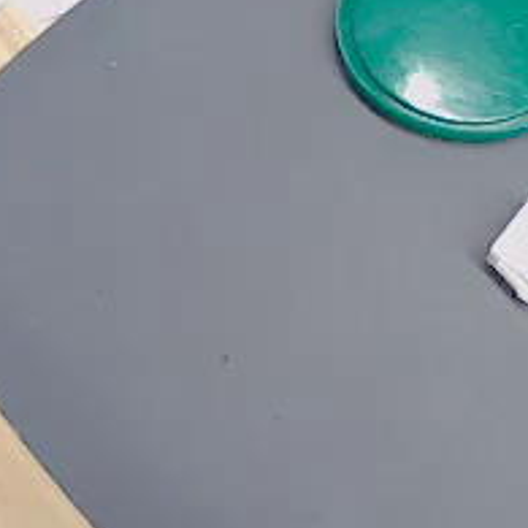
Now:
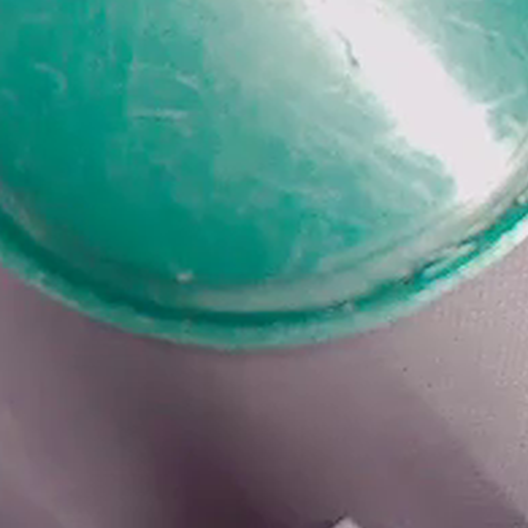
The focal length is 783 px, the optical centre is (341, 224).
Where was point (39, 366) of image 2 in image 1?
[410, 161]
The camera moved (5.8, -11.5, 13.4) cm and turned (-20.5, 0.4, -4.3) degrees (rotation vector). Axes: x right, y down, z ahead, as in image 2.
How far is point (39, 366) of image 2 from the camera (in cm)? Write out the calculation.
In image 1: (410, 161)
Lens distortion: too large to triangulate
Depth ≈ 8.0 cm
